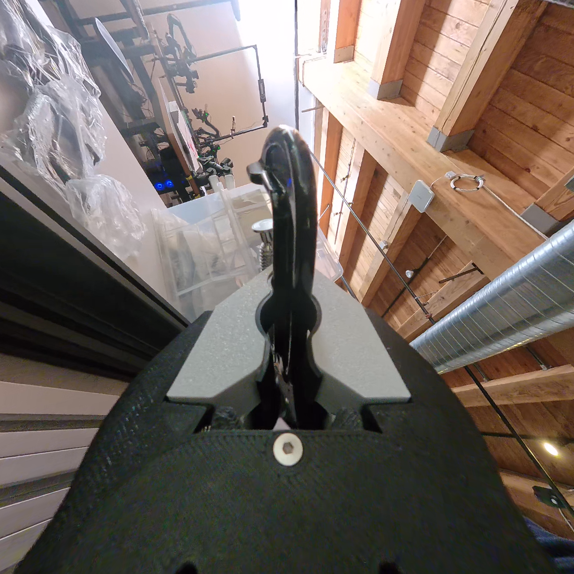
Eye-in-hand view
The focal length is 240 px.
Which is closer to the camera if you compare the ribbed silver duct at [497, 313] and the glossy black curved clamp at [292, 198]?
the glossy black curved clamp
From the camera's point of view, which is nearer: the spot at [203, 63] or the spot at [350, 201]?
the spot at [203, 63]
Find the distance between the spot at [458, 385] and the camera. Give it in cm. No need to be exact. Say it as you would aloud.
three hundred ninety-five centimetres
